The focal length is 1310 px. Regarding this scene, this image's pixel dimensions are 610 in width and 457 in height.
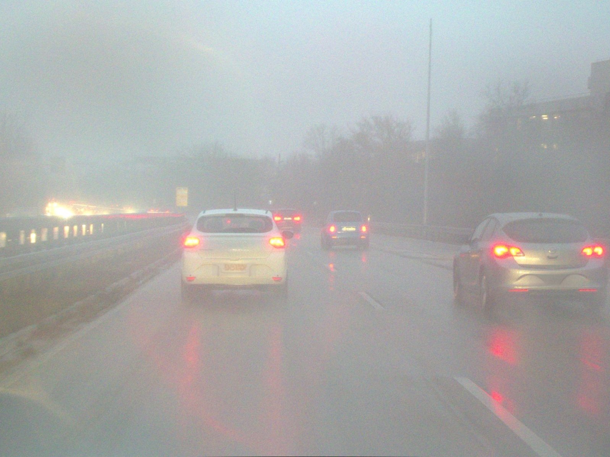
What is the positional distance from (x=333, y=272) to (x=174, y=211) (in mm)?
2584

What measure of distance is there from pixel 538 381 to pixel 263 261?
15.1ft

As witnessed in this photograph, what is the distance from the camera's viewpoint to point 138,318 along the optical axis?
19562 mm

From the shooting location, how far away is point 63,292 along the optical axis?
862 inches

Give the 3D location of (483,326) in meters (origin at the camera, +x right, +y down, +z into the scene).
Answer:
(2.46, 1.33, 17.94)

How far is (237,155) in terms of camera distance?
19.9 meters

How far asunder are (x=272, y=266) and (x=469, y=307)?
337 cm

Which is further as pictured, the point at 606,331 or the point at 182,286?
the point at 182,286

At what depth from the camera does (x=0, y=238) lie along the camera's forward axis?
61.3 ft

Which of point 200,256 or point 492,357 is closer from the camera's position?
point 492,357

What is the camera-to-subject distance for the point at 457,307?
17930 millimetres

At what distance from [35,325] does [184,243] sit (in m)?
4.56

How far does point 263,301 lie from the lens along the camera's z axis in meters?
19.7

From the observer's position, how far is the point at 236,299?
19.8m

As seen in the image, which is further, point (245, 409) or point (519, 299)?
point (245, 409)

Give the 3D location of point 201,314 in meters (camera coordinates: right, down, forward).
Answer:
(-1.57, 1.29, 19.74)

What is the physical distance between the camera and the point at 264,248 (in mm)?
19808

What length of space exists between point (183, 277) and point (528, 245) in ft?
17.2

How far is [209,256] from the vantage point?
19.8m

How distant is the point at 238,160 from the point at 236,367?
3109mm

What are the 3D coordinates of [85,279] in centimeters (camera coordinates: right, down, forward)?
(-421, 97, 2504)
